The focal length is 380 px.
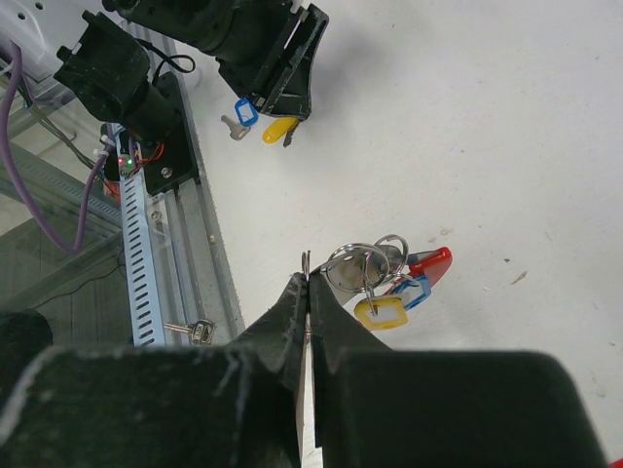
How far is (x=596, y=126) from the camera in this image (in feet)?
1.040

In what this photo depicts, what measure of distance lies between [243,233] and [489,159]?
0.811 feet

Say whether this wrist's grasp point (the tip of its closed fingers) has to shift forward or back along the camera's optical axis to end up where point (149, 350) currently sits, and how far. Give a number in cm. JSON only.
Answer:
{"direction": "back", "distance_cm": 11.5}

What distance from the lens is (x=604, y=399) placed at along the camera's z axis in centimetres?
24.8

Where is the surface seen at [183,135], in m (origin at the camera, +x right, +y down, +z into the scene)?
(-0.165, -0.129, 0.480)

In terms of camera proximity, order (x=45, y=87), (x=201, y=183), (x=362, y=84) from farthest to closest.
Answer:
(x=45, y=87)
(x=201, y=183)
(x=362, y=84)

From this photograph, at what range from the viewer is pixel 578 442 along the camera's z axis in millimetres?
30

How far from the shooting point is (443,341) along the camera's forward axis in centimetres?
29.4

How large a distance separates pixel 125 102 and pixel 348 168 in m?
0.253

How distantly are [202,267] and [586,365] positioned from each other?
34.4 cm

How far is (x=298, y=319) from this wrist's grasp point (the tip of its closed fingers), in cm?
5.2

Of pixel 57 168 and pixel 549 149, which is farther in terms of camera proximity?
pixel 57 168

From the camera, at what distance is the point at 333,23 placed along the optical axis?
1.560 ft

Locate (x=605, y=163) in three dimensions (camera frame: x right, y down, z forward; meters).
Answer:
(0.237, -0.059, 0.303)

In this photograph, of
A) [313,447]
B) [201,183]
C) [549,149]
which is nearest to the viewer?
[313,447]

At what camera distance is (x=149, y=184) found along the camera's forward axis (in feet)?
1.542

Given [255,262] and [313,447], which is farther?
[255,262]

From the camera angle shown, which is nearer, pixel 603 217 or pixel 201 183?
pixel 603 217

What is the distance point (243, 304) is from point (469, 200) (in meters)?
0.229

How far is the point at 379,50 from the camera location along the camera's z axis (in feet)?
1.417

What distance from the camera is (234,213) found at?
0.413m

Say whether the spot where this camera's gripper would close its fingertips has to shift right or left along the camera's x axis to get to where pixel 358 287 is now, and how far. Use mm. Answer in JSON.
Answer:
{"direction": "right", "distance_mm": 20}

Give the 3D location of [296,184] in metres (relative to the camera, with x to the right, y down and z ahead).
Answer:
(-0.017, -0.054, 0.399)

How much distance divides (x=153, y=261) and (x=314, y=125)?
24.0 cm

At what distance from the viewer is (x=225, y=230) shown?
0.409 m

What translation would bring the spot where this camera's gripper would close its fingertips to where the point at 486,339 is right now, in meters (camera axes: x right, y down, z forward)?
(0.133, 0.060, 0.136)

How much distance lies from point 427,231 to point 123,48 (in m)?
0.360
